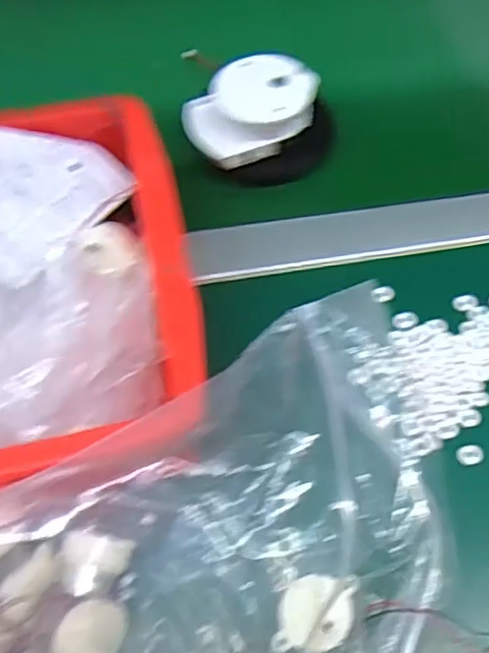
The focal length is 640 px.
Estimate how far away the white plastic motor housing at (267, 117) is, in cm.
44.7
